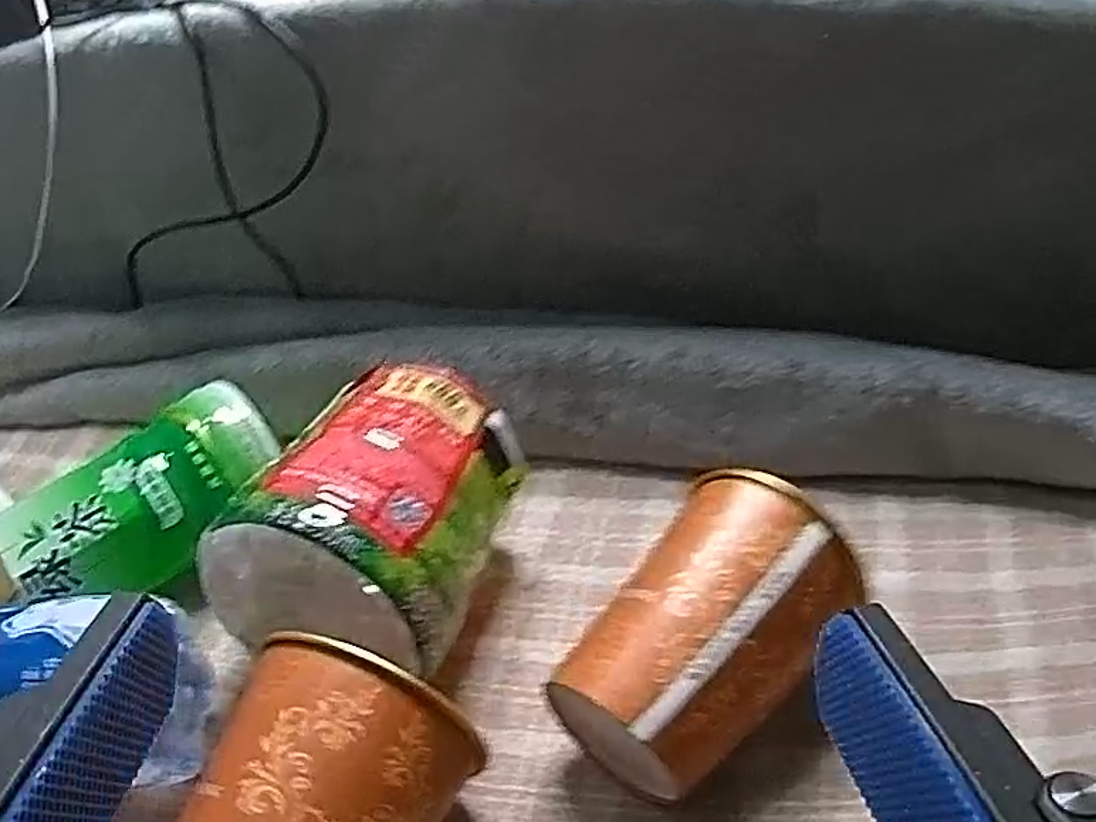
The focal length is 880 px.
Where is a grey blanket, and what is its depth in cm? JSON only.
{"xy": [622, 392], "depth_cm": 35.5}
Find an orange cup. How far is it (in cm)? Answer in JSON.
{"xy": [338, 771], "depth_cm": 19.6}
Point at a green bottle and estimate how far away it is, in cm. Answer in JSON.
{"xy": [110, 527], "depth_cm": 29.6}
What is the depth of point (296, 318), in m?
0.408
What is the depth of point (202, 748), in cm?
26.1
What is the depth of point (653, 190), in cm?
35.2
